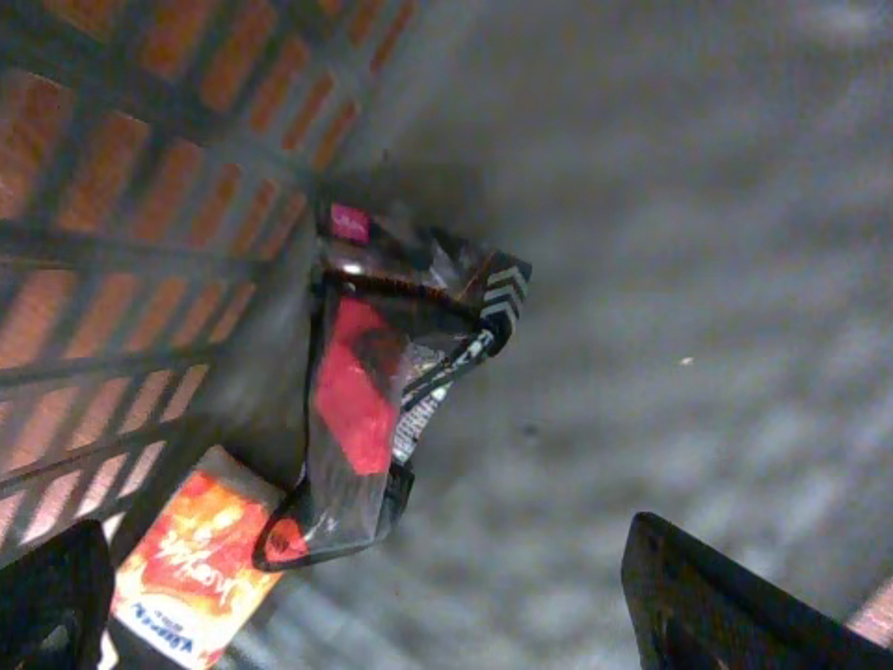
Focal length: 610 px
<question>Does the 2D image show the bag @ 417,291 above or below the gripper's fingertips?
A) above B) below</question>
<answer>A</answer>
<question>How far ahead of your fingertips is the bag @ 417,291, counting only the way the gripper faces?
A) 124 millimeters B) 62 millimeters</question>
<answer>A</answer>
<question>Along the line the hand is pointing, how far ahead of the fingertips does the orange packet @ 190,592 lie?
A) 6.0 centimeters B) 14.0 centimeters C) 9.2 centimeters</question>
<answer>C</answer>
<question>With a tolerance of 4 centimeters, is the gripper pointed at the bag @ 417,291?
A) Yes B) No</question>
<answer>A</answer>
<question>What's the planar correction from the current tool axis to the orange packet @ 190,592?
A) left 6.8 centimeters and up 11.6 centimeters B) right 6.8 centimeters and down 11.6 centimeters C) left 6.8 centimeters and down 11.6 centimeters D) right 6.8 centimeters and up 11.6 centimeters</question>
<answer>C</answer>
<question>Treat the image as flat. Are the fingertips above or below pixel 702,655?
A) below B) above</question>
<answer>B</answer>
